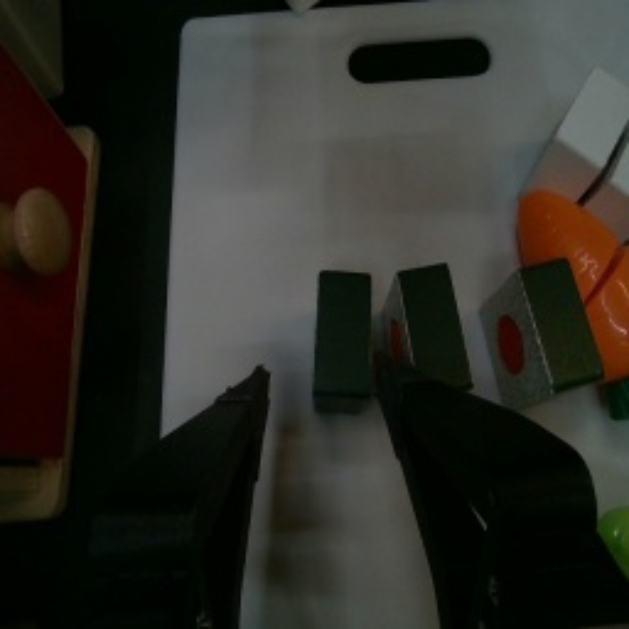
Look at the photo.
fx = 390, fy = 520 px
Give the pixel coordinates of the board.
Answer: (271, 173)
